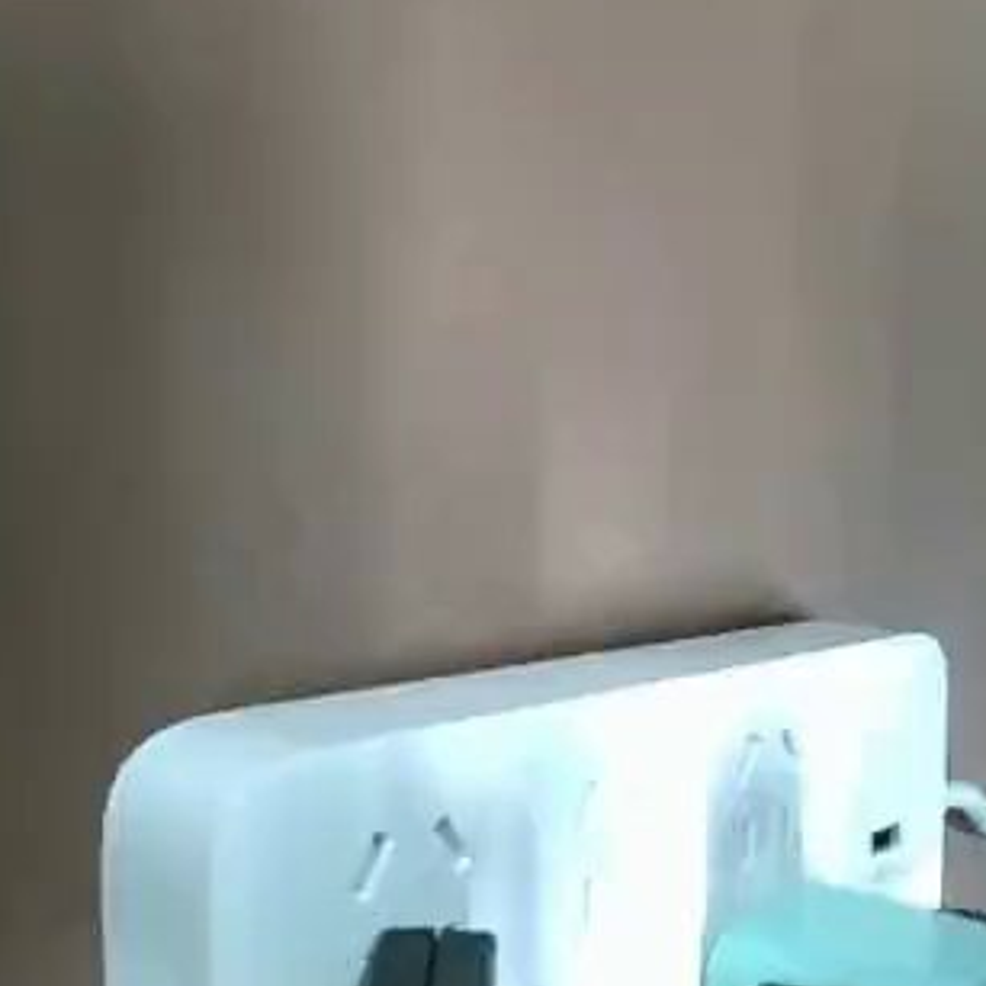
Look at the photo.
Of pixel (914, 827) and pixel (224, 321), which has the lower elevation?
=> pixel (224, 321)
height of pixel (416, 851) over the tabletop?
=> 1.1 inches
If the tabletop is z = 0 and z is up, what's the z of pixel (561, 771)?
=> 1.1 inches
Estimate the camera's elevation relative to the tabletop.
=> 5.8 inches
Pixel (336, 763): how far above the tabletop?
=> 1.0 inches
